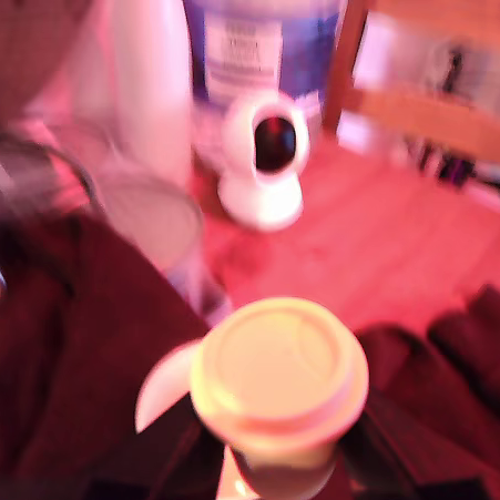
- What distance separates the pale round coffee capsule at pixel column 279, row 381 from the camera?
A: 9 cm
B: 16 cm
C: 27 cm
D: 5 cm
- A
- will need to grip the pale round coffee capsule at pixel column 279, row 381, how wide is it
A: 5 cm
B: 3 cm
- B
